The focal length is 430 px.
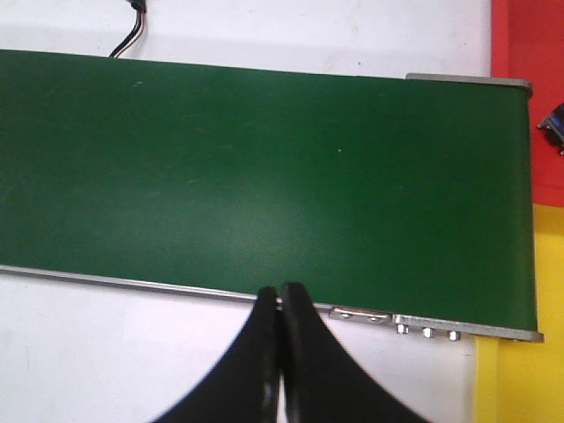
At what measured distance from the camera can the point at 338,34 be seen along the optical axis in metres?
0.380

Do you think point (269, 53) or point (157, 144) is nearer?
point (157, 144)

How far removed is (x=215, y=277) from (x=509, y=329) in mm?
163

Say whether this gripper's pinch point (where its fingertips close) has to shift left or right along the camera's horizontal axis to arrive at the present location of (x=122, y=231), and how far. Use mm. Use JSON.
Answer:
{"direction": "left", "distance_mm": 98}

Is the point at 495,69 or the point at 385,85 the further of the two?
the point at 495,69

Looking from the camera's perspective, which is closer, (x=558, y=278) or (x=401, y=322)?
(x=401, y=322)

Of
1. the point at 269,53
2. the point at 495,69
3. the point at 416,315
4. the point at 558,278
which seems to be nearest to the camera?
the point at 416,315

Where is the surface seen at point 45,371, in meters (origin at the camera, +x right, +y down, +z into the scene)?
(-0.165, 0.120, 0.310)

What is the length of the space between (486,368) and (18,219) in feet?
0.993

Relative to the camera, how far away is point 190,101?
0.289 metres

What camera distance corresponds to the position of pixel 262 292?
106mm

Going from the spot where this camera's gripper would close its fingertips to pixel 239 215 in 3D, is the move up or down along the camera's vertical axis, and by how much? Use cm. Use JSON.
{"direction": "up", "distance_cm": 2.3}

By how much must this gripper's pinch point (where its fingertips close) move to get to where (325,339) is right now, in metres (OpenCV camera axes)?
(0.006, -0.005, -0.031)

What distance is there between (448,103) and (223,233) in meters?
0.164

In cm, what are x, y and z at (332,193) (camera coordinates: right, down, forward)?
(3.3, -0.5, 26.4)

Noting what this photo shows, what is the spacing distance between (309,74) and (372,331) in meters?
0.181

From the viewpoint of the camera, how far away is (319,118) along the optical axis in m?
0.280

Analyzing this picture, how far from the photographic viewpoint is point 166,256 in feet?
0.847

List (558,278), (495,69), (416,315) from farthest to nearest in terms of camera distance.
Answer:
(495,69) > (558,278) > (416,315)

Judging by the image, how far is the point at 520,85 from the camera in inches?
10.95

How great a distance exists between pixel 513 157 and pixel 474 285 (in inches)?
3.30

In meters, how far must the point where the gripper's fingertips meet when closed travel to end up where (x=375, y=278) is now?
0.141

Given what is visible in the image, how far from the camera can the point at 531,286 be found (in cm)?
24.1

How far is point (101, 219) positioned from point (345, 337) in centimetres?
17.9

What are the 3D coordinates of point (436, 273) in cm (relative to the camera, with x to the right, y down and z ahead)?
(8.9, 4.1, 24.5)

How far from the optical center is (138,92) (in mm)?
294

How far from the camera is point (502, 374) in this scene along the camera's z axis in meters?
0.289
